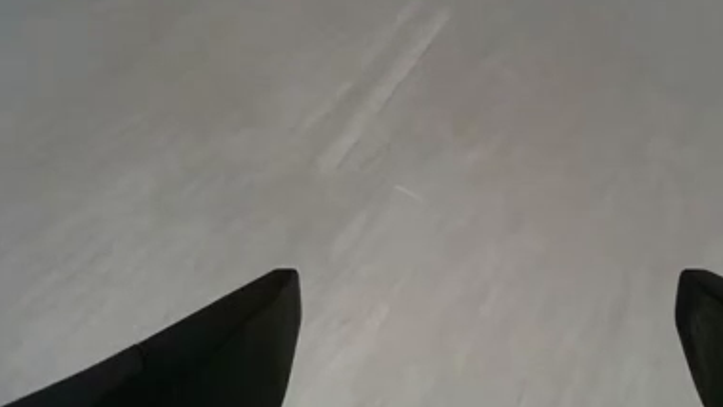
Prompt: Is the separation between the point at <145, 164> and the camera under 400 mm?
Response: yes

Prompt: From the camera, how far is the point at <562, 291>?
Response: approximately 221 mm

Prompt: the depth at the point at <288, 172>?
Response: approximately 237 mm

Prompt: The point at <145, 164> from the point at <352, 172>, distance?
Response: approximately 75 mm

